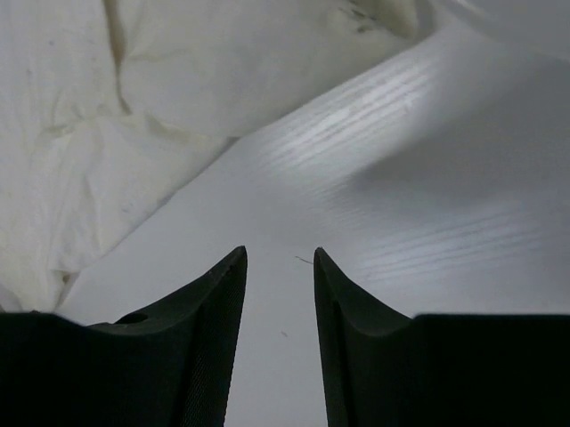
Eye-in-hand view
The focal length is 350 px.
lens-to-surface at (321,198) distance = 18.4 centimetres
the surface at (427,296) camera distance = 17.6 centimetres
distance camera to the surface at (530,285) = 14.9 centimetres
